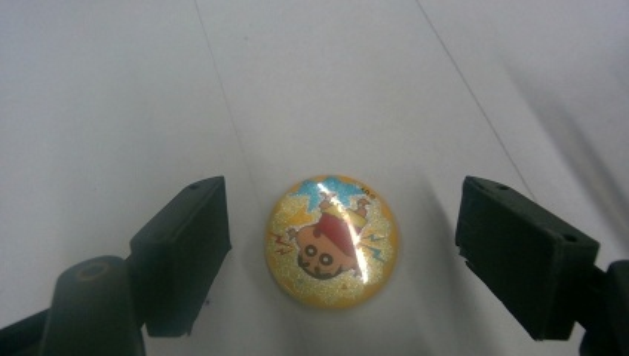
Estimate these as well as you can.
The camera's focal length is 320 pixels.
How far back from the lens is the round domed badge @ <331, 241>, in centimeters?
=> around 10.5 cm
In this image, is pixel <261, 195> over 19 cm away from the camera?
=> no
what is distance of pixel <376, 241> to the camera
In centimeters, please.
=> around 10.5 cm
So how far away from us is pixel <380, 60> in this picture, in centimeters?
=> around 13.2 cm
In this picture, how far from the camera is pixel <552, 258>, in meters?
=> around 0.061 m
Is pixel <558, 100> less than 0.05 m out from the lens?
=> no
